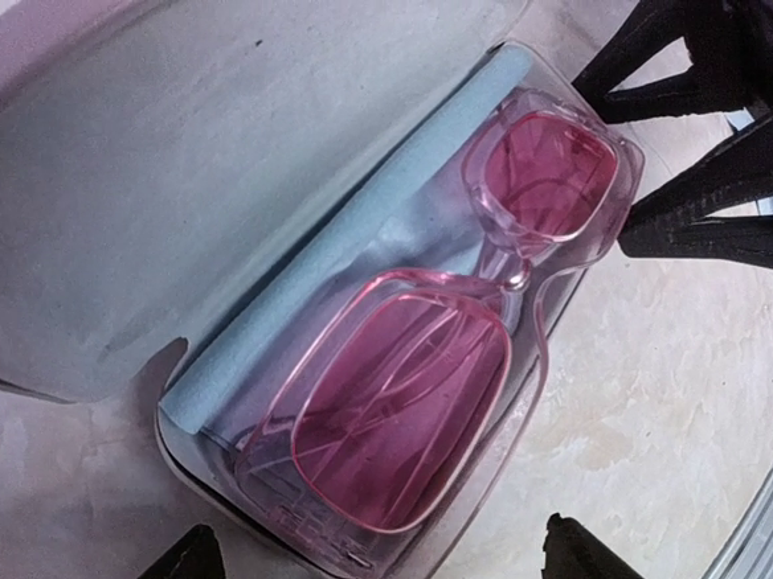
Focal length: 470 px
find the forward offset of the light-blue cloth at <220, 373> from the fingertips along the tool axis
1.2 cm.
I need to point straight at the light-blue cloth at <220, 373>. How much left/right, how much up/down?
Options: 3.2 cm right and 3.9 cm up | 3.2 cm left and 3.9 cm down | 3.2 cm right and 3.9 cm down | 3.2 cm left and 3.9 cm up
3.2 cm left and 3.9 cm up
my fingertips and the case at <326, 201>: how far apart?
Options: 57.5 cm | 29.4 cm | 15.0 cm | 7.7 cm
7.7 cm
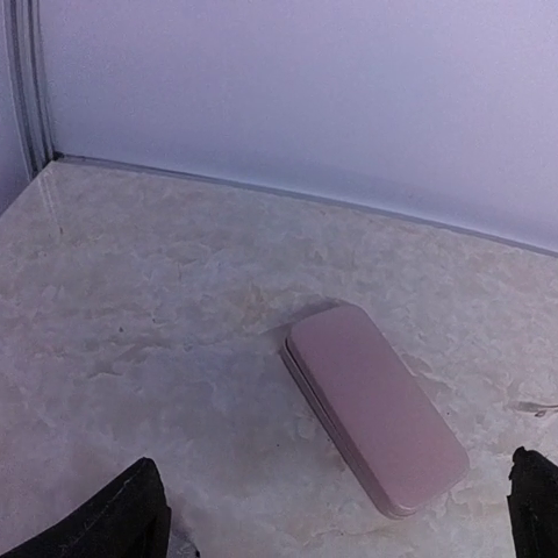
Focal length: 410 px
find the forward offset of the grey-lined pink case at <394, 441> from the fingertips along the tool axis
Options: 31.3 cm | 19.6 cm | 7.7 cm | 12.3 cm
12.3 cm
